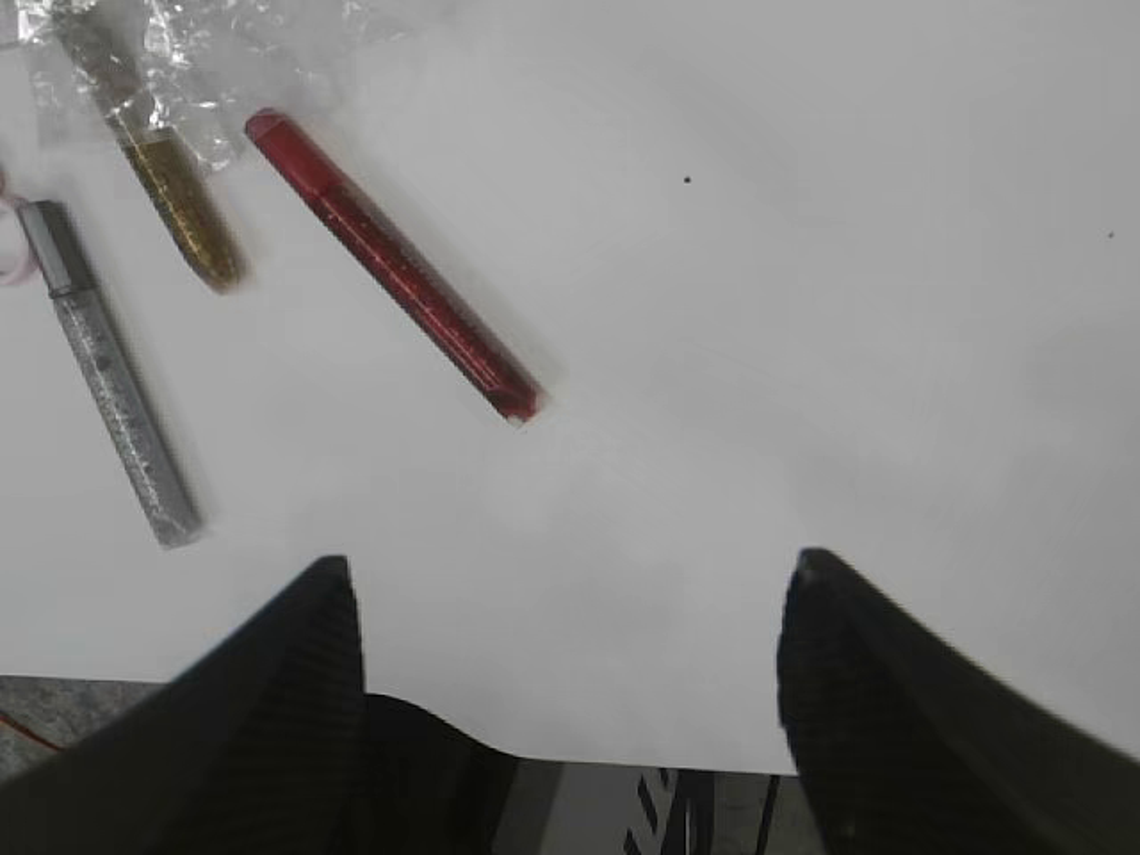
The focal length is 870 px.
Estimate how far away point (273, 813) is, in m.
0.086
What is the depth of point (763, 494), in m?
0.290
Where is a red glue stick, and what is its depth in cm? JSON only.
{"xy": [394, 266], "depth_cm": 28.1}
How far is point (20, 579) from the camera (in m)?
0.354
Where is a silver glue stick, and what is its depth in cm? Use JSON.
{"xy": [109, 374], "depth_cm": 31.0}
